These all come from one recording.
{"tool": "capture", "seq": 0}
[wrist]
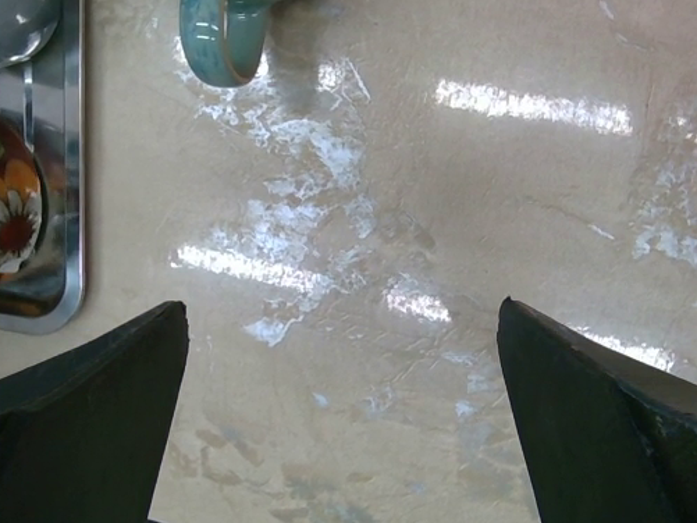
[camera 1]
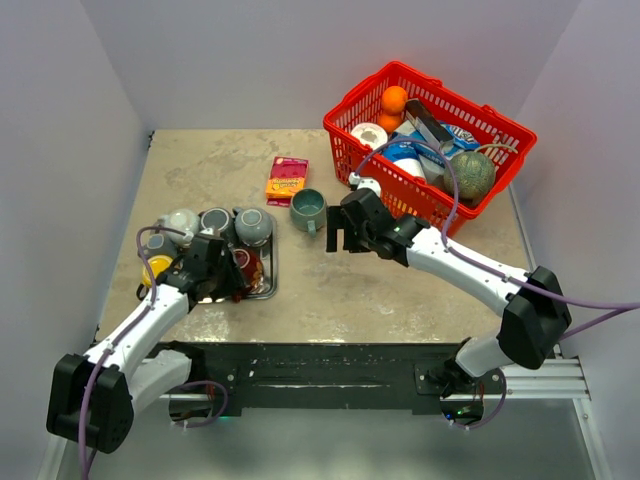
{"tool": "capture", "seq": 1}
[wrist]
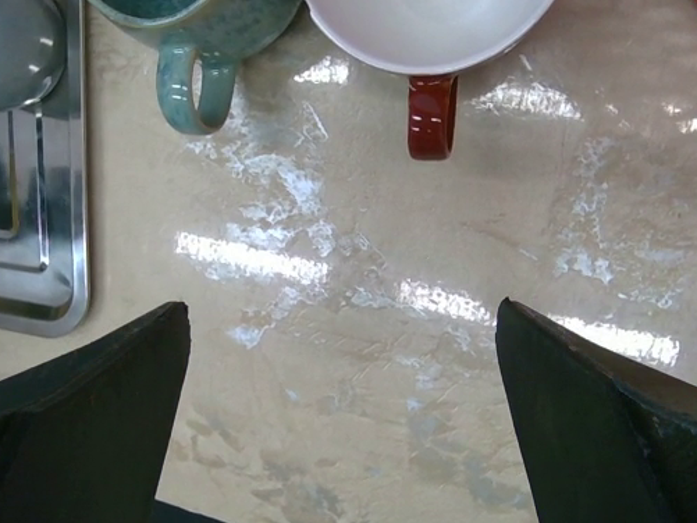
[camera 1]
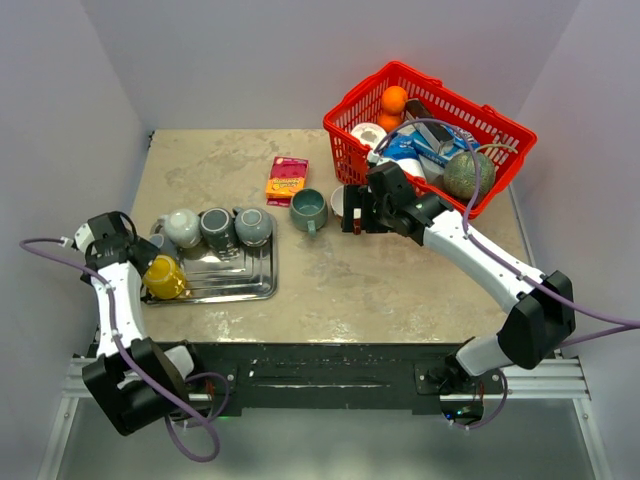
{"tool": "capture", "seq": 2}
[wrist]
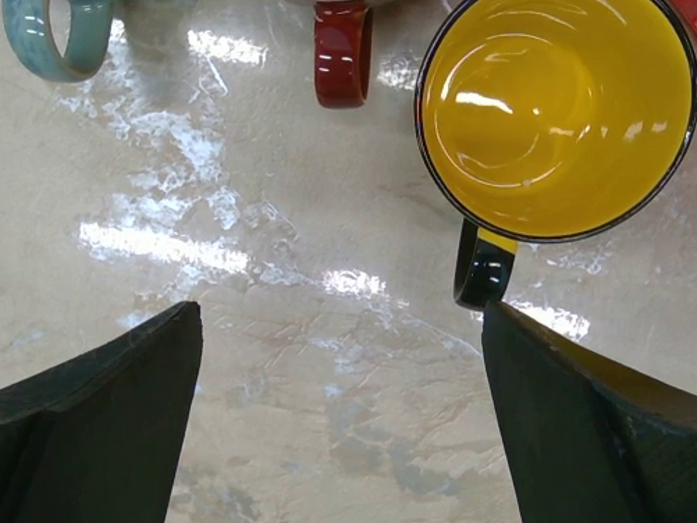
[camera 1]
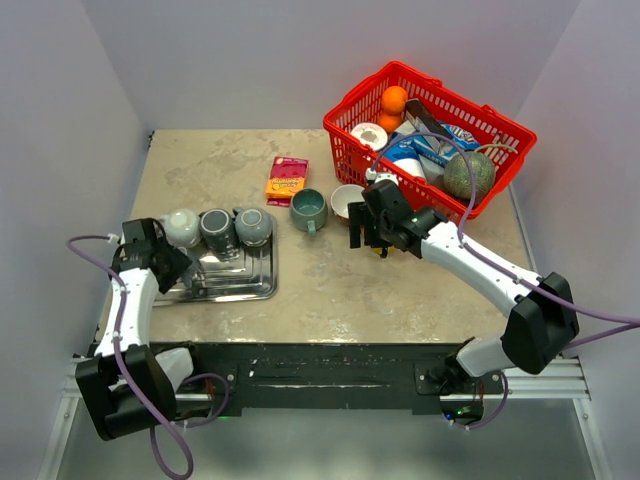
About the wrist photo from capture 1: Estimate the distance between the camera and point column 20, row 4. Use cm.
28.7 cm.
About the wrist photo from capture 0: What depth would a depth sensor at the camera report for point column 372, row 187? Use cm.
27.5 cm.
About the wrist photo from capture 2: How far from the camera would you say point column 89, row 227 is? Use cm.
29.1 cm.
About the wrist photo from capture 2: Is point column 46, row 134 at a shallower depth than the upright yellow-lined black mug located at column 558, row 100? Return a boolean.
False
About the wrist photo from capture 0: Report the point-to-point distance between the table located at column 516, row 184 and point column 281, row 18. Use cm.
14.1 cm.
